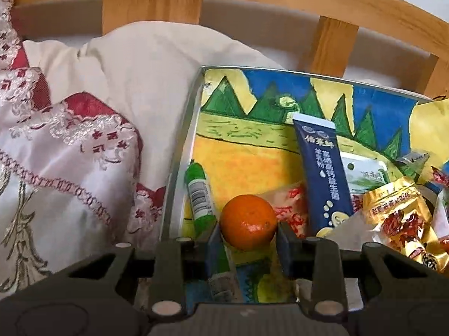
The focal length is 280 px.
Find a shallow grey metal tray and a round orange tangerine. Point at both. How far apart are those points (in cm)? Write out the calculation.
Shallow grey metal tray: at (182, 141), depth ≈ 22.6 cm
Round orange tangerine: at (248, 221), depth ≈ 14.0 cm
Difference in the image plane ≈ 7.3 cm
Depth difference = 22.6 − 14.0 = 8.6 cm
Total distance = √(difference in the image plane² + depth difference²) = √(7.3² + 8.6²) = 11.3 cm
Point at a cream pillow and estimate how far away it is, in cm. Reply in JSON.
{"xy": [126, 81], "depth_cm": 22.3}
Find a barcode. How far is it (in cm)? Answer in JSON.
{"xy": [199, 197], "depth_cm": 19.5}
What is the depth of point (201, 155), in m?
0.24
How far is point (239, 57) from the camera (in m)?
0.29
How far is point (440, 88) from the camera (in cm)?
34.3
